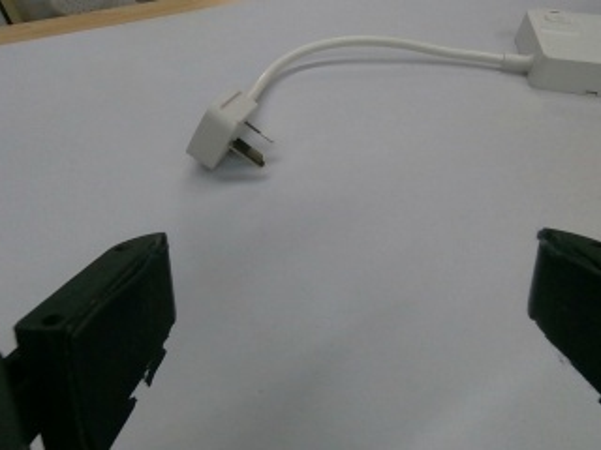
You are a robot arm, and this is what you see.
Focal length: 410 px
1. The point at (402, 304) is how far from the camera in meters?
0.172
2. Next: depth of the point at (508, 347) minus depth of the point at (87, 336). Measure in meters.
0.097
3. how about the point at (224, 417), is it farther than 0.061 meters from the camera
Yes
4. what is distance of the point at (160, 102) to the camera
Measure in meters.
0.270
5. Is the point at (235, 235) more in the foreground than the point at (498, 171)?
Yes
6. Between the point at (498, 171) and the point at (160, 102), what's the distance in meters?
0.215
7. I want to know how far the point at (402, 304) is from the point at (87, 336). Measure in meters.
0.134
